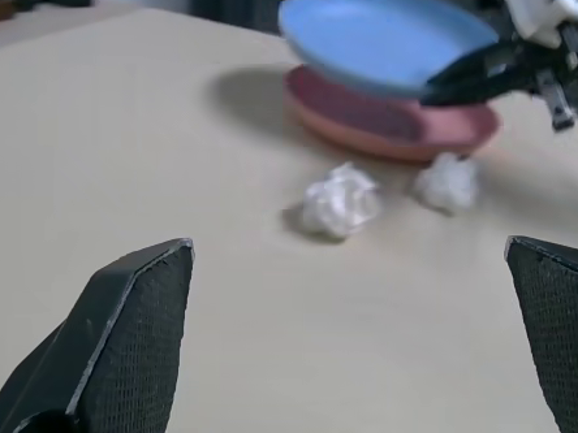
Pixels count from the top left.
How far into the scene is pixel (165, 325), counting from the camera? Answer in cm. 8.7
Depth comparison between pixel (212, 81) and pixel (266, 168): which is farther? pixel (212, 81)
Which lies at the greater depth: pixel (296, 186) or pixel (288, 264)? pixel (296, 186)
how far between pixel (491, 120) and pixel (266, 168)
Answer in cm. 20.5
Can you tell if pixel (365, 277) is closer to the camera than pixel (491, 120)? yes
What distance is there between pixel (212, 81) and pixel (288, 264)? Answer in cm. 27.3
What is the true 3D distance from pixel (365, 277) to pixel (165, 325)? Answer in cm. 19.2
